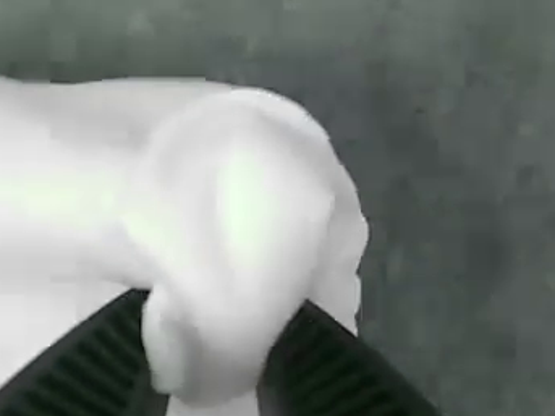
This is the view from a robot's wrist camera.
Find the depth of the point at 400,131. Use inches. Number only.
8
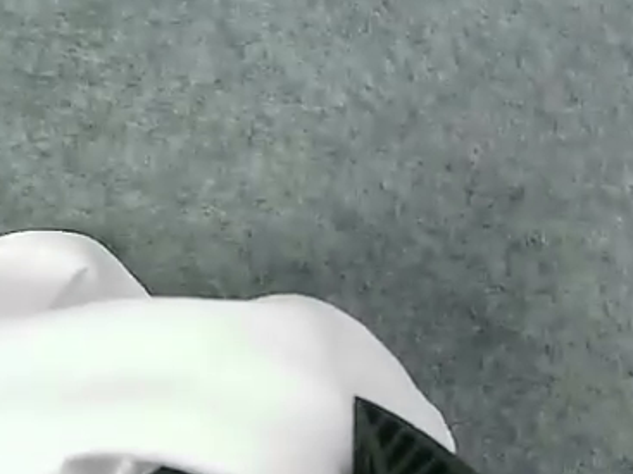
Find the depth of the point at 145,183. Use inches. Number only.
11
